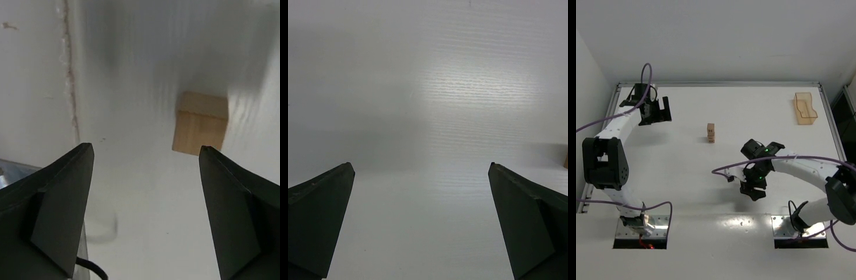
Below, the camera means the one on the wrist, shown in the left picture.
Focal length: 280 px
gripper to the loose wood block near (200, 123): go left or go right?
Right

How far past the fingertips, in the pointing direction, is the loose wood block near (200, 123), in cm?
1.9 centimetres

